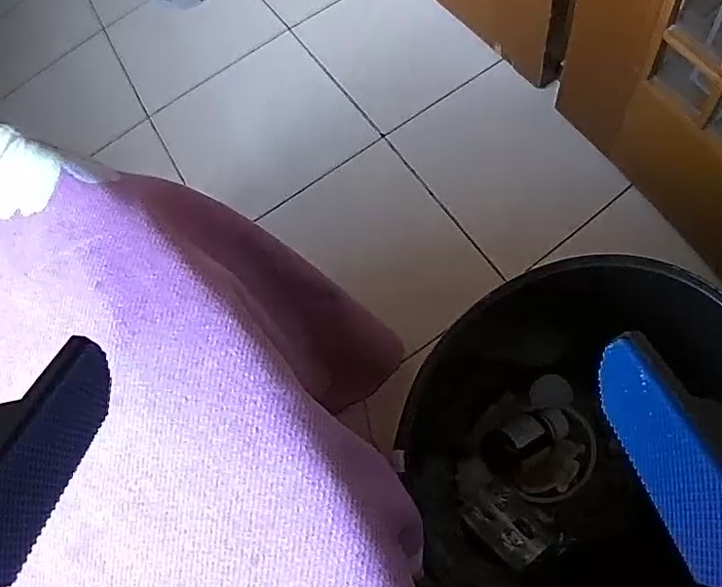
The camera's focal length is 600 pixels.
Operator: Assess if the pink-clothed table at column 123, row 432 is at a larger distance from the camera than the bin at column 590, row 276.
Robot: Nope
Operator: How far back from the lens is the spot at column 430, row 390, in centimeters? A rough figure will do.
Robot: Roughly 34 centimeters
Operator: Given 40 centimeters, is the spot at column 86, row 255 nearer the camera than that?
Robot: Yep
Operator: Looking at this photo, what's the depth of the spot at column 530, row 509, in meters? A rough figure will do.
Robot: Roughly 0.46 meters
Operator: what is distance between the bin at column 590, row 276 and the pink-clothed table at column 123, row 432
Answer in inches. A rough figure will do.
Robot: Roughly 10 inches
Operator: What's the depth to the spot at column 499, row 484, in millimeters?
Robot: Roughly 466 millimeters
